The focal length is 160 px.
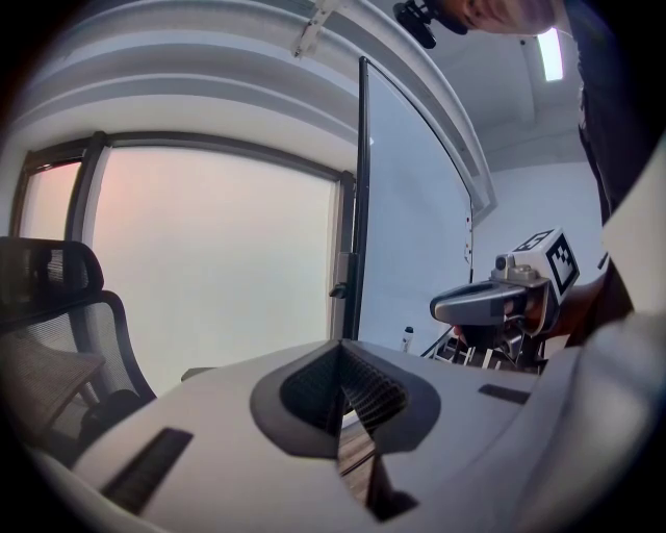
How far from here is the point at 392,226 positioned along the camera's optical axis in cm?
29.8

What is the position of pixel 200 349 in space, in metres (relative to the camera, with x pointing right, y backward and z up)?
(-0.760, -0.654, -0.470)

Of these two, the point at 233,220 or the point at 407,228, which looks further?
the point at 233,220

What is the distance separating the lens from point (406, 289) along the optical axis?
0.346 m

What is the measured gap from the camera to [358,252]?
244mm

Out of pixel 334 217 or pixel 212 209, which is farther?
pixel 334 217

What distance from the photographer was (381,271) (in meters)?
0.282

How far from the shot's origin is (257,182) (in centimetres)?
80.2

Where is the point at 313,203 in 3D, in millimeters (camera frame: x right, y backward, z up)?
(-151, -1020, 423)

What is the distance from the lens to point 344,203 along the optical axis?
106.2cm

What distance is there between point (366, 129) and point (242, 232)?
2.592ft

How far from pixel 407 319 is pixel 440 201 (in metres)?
0.432

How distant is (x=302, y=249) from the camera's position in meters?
0.987

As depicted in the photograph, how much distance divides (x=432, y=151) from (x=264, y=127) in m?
0.766

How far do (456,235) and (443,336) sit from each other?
481 mm

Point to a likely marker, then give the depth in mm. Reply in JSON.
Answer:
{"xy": [408, 336], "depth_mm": 244}

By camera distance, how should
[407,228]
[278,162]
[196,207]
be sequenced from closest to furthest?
[407,228] → [196,207] → [278,162]

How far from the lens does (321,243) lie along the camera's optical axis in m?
1.069
